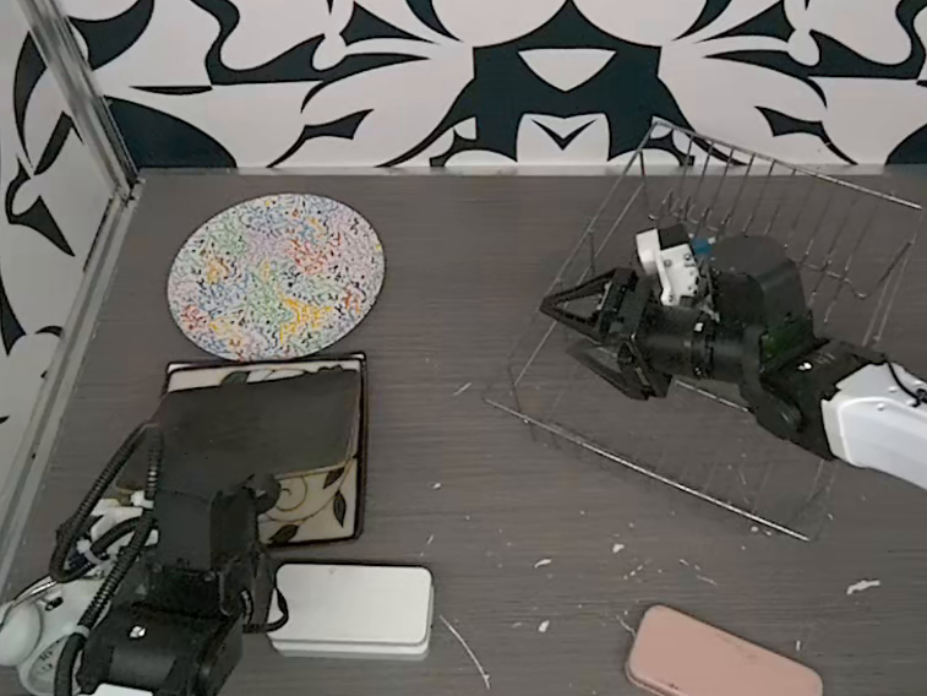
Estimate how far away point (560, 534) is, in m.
0.93
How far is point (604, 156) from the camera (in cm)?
127.2
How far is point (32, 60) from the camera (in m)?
1.08
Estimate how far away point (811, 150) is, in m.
1.27
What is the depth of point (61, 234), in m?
1.15
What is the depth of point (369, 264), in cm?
113.8
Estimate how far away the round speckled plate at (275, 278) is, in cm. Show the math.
True size ≈ 26.3 cm
Edges: (165, 278), (385, 278)
Size in the image = 385 - 165 = 220 px
Focal length ≈ 930 px
Depth = focal length × true size / size in the image = 930 × 26.3 / 220 = 111.2 cm
